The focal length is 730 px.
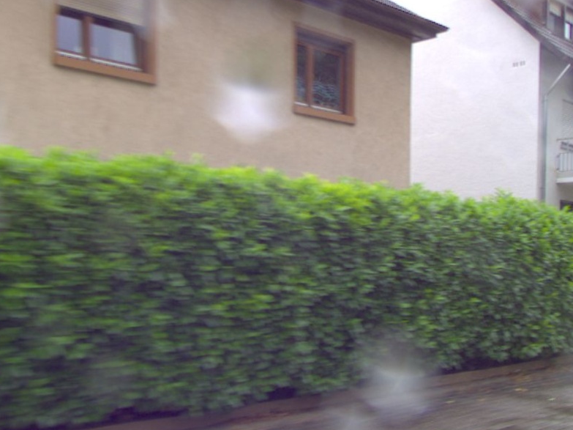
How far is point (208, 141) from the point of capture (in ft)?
39.4

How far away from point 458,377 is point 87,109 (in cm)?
616

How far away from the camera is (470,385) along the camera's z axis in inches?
331

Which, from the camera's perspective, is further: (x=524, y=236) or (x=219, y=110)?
(x=219, y=110)

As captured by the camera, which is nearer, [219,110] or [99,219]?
[99,219]

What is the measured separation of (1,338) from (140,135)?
6.71 m

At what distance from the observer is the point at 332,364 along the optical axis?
701cm

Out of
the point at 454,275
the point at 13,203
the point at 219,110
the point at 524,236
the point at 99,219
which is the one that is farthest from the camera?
the point at 219,110

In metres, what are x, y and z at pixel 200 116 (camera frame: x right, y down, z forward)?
(-1.42, -1.54, 11.92)

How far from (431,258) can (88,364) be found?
4.22 metres

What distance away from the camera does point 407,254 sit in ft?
25.5

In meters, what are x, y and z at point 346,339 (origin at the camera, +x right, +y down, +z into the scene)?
(0.58, 1.19, 7.21)

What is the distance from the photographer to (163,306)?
5594 mm

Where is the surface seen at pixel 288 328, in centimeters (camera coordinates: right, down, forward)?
(1, 97, 647)

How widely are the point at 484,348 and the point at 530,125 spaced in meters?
13.2

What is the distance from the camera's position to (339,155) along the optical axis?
47.1ft

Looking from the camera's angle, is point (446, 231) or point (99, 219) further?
point (446, 231)

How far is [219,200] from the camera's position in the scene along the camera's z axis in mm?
6127

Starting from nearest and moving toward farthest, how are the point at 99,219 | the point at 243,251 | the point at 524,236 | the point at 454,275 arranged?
the point at 99,219
the point at 243,251
the point at 454,275
the point at 524,236

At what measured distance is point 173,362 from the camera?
577 centimetres

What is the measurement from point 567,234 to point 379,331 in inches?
162

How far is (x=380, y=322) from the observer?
7497 mm

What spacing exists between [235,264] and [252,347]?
71 cm
